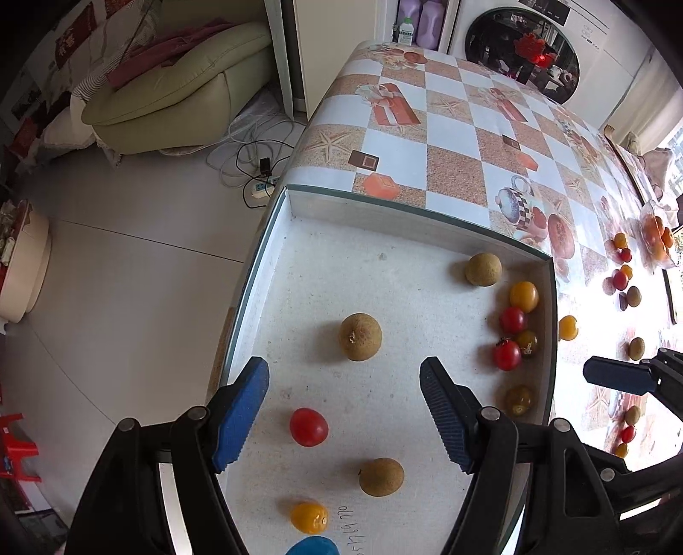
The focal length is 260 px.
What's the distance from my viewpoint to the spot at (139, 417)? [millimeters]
About 644 mm.
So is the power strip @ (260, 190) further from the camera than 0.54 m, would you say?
Yes.
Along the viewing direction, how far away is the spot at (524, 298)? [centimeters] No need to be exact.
About 16 cm.
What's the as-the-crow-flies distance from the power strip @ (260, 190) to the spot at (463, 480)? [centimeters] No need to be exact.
About 96 cm.
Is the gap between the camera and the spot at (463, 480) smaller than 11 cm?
No.
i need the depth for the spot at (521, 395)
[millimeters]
About 143 mm.
